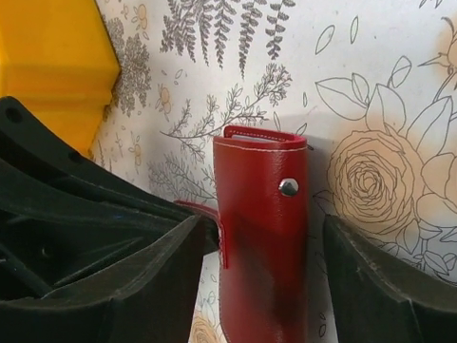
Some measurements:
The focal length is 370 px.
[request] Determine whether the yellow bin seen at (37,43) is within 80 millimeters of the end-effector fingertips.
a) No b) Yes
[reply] a
